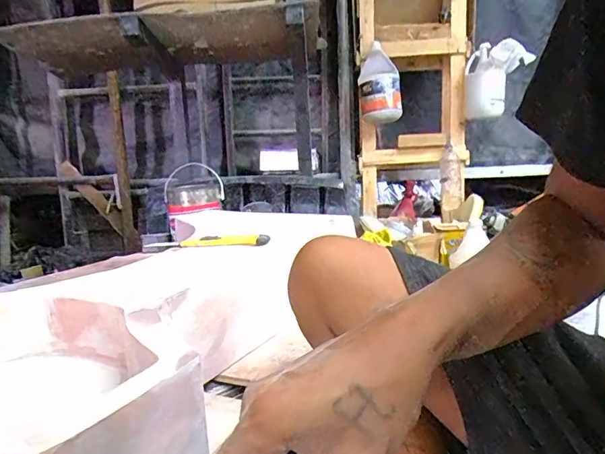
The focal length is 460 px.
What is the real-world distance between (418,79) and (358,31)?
0.350 metres

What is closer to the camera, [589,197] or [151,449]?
[151,449]

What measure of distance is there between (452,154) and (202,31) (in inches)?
41.39

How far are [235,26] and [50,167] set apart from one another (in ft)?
4.465

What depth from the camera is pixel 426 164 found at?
6.318 feet

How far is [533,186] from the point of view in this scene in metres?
2.167

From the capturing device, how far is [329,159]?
203.8cm

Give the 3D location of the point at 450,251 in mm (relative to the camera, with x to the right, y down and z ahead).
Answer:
(478, 79, 1500)

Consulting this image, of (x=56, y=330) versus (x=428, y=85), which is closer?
(x=56, y=330)

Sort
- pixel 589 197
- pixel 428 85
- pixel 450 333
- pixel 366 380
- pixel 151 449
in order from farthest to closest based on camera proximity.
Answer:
pixel 428 85 > pixel 589 197 > pixel 151 449 > pixel 450 333 > pixel 366 380

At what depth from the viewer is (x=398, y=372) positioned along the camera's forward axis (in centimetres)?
22.9

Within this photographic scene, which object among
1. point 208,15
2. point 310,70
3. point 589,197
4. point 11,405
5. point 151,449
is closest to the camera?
point 151,449

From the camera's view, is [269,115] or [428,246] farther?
[269,115]

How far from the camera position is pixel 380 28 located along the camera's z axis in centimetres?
186.6

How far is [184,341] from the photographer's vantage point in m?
0.554

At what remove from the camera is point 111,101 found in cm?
183.1

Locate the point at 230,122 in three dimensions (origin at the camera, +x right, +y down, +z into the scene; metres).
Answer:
(-0.332, -0.478, 2.131)

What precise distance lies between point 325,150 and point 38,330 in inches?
62.77

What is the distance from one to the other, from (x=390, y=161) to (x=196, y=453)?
1.595m

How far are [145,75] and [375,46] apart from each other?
876 mm

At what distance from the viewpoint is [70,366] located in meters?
0.548

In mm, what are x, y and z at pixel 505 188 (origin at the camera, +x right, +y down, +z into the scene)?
(952, -178, 2175)

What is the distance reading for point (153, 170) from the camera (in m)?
1.890
